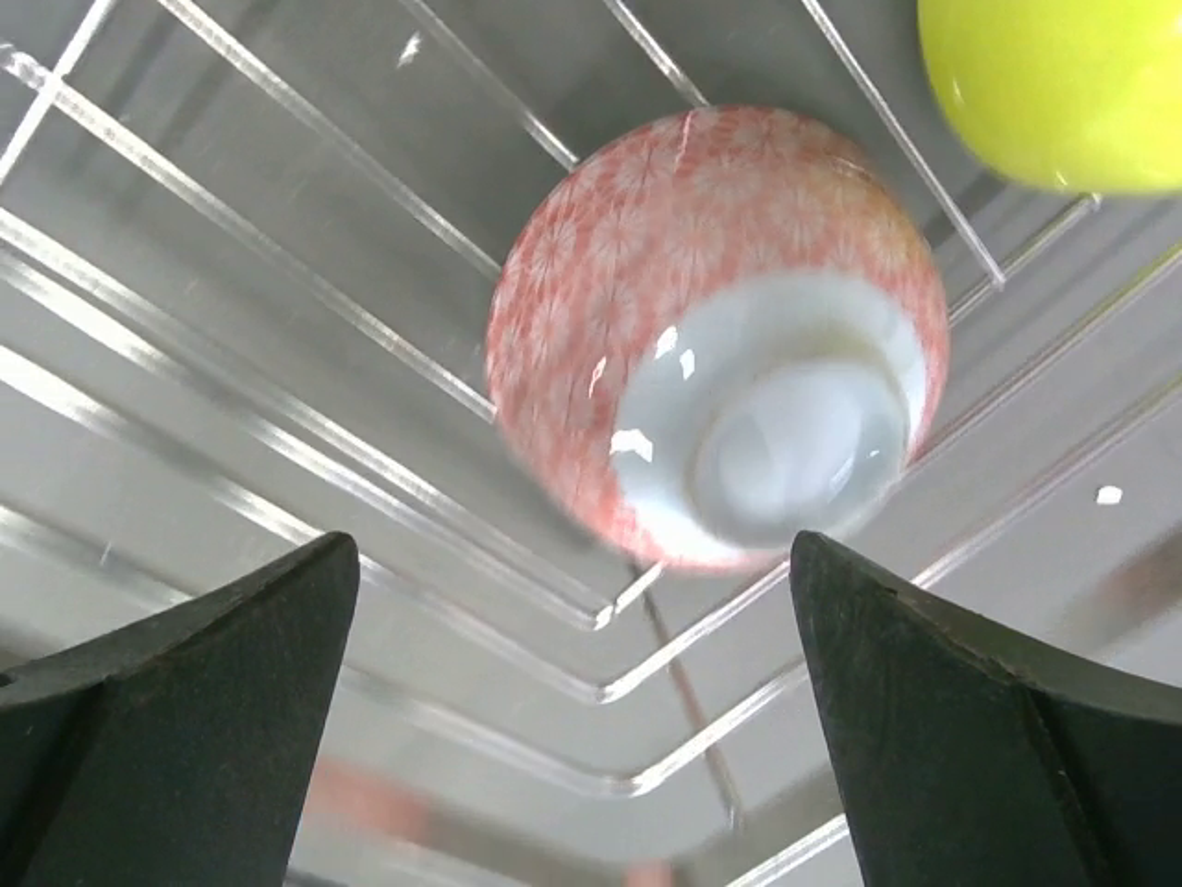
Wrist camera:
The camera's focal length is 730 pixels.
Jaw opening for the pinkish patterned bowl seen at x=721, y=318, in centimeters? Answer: ~9.8 cm
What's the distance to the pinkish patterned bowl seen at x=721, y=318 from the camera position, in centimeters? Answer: ~13.6 cm
